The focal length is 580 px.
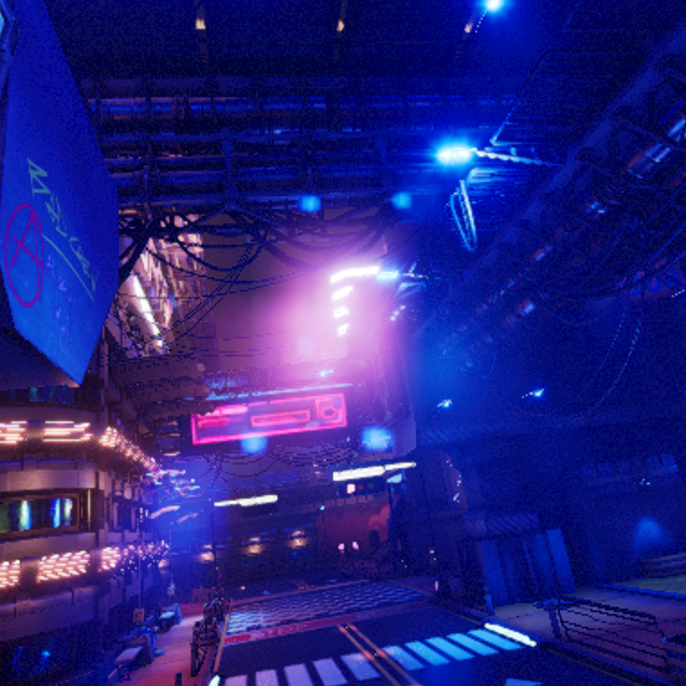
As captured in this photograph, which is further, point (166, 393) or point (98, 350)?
point (166, 393)

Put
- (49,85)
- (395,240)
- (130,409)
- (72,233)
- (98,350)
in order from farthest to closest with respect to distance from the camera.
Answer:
(395,240), (130,409), (98,350), (72,233), (49,85)

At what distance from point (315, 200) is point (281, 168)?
1.58 metres

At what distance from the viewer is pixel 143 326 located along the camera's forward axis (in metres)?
33.9

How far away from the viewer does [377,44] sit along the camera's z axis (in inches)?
728

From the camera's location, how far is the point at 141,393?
3240cm

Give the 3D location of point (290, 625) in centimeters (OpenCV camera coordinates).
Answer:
(-269, 1431, 3056)

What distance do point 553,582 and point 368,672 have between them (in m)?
11.5

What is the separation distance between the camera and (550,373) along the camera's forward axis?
3043cm

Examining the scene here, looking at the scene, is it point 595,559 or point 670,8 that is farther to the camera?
point 595,559

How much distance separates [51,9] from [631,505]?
30.1 meters

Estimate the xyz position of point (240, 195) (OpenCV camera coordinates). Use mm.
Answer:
(-3129, -4551, 17226)

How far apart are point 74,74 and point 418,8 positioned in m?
10.7

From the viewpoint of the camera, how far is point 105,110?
694 inches

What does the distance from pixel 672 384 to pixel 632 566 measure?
9.56 meters

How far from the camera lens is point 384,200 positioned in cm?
1820

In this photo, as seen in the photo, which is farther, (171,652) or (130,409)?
(130,409)

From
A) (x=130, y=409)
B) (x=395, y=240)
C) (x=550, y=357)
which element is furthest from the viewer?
(x=395, y=240)

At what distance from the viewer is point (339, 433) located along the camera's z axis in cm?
4788

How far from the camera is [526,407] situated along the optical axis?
28.9m

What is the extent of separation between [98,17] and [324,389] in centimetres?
3464

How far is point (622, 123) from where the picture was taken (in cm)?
1255

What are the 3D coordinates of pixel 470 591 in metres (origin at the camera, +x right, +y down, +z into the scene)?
(5.98, 11.52, 27.97)
